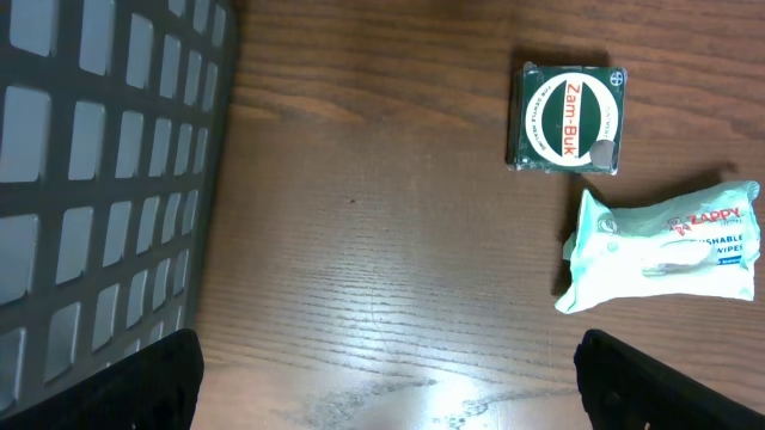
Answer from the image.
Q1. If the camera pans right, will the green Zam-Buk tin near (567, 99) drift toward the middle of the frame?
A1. Yes.

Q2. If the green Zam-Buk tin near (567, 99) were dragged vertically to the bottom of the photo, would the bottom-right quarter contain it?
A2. Yes.

